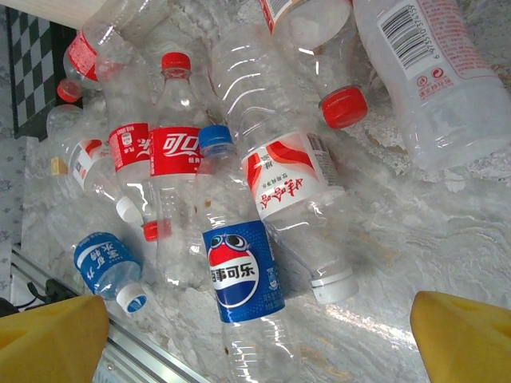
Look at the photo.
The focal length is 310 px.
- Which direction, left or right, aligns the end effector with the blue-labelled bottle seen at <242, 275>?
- Left.
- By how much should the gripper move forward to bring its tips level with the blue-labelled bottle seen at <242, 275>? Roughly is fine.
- 0.13 m.
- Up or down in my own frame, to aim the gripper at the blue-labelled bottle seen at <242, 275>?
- Down.
